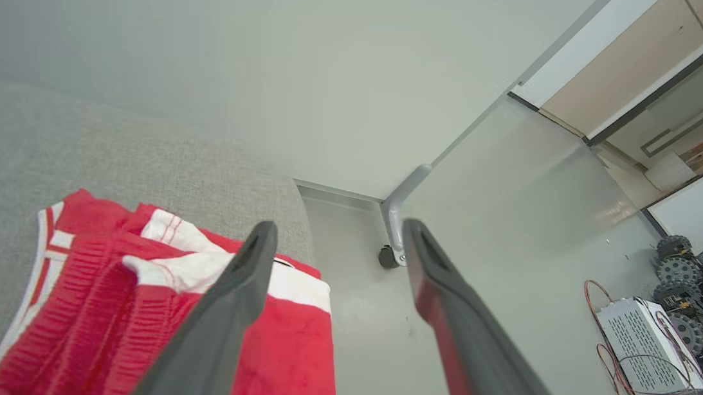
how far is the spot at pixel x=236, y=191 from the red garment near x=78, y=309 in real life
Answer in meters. about 0.189 meters
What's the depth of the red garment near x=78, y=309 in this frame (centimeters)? about 15.1 centimeters
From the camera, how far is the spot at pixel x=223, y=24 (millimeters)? about 482 millimeters
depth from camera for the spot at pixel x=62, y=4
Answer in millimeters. about 382 millimeters
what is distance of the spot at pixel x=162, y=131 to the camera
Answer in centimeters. about 31.8 centimeters
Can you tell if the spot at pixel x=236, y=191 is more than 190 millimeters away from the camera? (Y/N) Y
